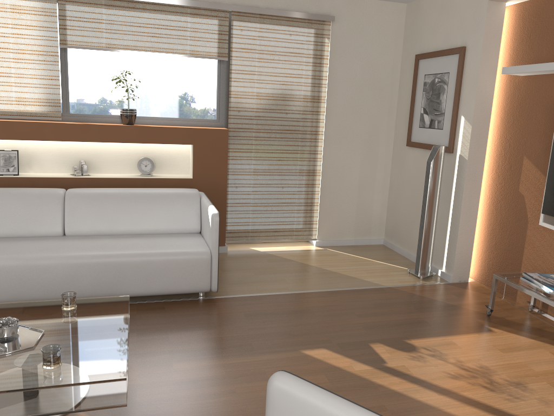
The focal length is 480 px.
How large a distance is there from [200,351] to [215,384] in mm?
357

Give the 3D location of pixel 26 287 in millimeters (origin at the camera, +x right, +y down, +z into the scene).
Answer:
(-1648, 521, 3153)

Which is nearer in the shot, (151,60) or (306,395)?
(306,395)

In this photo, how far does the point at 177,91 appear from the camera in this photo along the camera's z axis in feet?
15.2

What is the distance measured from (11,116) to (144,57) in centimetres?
127

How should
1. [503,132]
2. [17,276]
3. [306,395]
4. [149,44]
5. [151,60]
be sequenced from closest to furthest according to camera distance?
[306,395] < [17,276] < [503,132] < [149,44] < [151,60]

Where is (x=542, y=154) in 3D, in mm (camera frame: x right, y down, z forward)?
(1964, -394, 3543)

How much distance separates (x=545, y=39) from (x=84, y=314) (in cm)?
361

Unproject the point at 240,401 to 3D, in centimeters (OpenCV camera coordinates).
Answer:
(-18, 94, 234)

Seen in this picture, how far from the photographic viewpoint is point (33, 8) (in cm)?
394

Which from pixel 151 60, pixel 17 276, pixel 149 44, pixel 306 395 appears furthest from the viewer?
pixel 151 60

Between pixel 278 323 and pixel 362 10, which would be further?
pixel 362 10

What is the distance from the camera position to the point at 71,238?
3.64 m

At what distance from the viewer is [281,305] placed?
3.51 metres

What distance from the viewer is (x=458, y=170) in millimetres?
4088

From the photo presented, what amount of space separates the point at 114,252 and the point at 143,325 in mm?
562

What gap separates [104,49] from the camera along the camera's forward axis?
163 inches

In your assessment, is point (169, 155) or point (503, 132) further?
point (169, 155)

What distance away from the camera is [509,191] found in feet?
12.7

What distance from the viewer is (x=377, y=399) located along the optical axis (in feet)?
7.92

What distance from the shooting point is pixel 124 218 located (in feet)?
12.5

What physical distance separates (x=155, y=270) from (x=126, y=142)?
4.76 feet

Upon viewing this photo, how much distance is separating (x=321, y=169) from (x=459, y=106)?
1470mm
